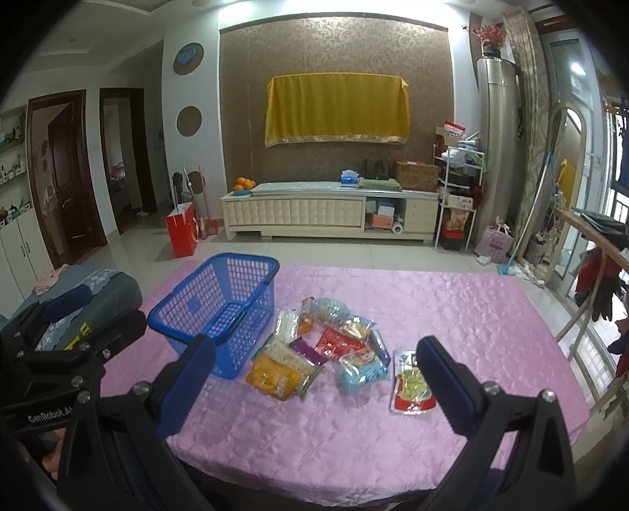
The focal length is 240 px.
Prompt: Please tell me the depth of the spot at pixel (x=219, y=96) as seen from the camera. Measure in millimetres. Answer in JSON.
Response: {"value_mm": 1596}

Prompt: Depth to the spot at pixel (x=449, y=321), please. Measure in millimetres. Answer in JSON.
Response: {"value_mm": 487}

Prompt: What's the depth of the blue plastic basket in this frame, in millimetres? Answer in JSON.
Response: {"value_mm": 531}

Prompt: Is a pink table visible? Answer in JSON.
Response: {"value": true}

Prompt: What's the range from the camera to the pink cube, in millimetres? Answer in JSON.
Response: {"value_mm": null}

